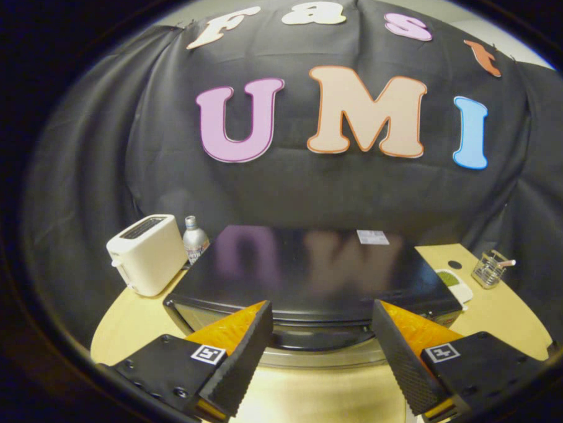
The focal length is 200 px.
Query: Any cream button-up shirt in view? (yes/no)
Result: No.
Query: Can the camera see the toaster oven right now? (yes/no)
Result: Yes.
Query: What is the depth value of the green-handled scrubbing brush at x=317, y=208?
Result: Not in this picture.
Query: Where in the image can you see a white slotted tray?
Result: Not in frame.
